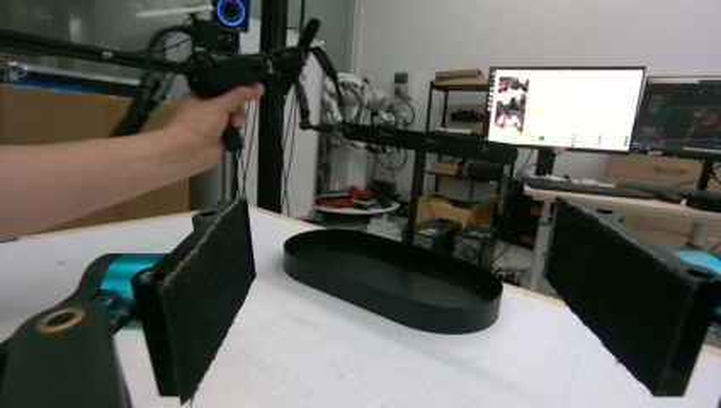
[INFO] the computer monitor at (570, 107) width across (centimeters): 34.0
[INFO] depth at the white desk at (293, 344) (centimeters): 33.1
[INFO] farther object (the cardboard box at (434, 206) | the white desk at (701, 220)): cardboard box
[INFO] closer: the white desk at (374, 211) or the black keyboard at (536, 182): black keyboard
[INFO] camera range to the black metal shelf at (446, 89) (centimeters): 311.8
